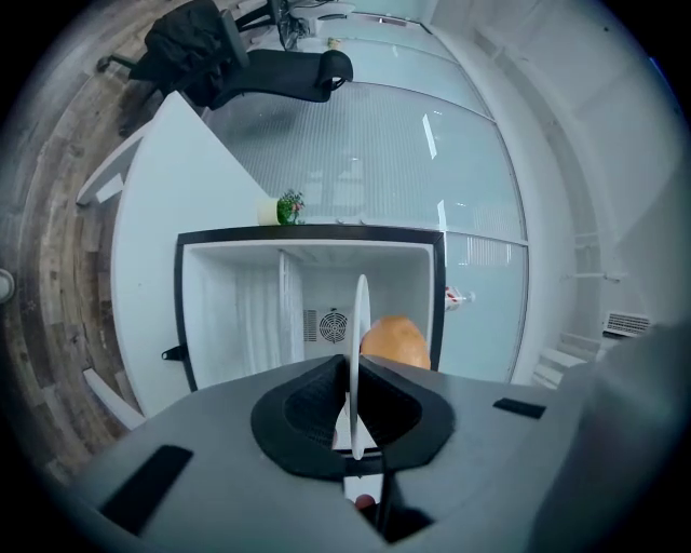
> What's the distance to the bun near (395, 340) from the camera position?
approx. 0.122m
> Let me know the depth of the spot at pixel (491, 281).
approx. 0.752m
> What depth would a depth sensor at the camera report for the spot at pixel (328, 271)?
approx. 0.425m
